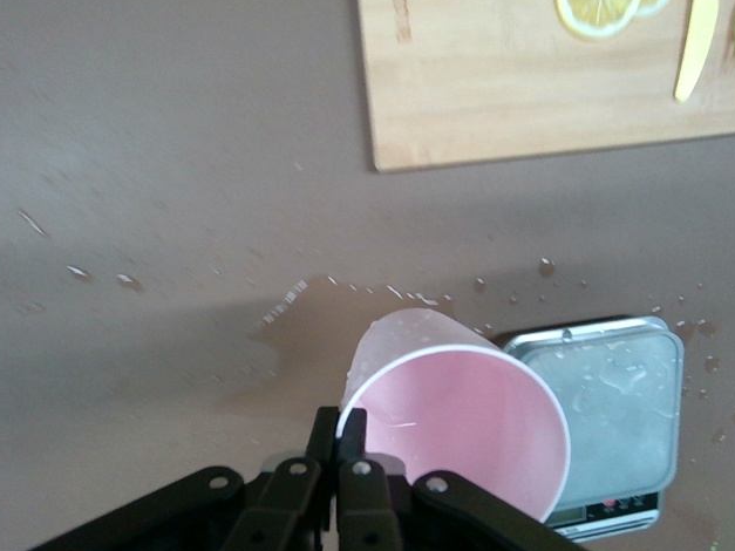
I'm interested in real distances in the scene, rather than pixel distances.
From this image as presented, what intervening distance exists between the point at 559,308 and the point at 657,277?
3.57 inches

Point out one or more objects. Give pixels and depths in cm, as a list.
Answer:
- cup (460, 415): 22.1 cm

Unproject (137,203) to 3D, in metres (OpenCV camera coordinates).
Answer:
(-0.163, -0.051, 0.322)

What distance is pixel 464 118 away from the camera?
0.331m

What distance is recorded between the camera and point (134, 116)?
1.021ft

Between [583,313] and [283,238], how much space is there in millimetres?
257

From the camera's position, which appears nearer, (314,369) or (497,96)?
(497,96)

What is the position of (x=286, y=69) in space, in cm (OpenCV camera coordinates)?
(-5.7, -14.4, 31.8)

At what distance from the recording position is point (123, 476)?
1.176ft

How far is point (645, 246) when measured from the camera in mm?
378

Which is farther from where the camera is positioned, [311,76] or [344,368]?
[344,368]

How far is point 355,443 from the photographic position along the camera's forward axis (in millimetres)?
134

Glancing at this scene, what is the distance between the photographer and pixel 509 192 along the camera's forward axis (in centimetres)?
35.5

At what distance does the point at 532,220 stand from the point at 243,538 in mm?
331

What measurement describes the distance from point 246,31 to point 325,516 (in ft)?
1.006

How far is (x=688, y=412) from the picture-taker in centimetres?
41.4

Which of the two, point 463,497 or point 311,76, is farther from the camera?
point 311,76

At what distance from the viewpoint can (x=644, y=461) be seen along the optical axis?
36.9 centimetres
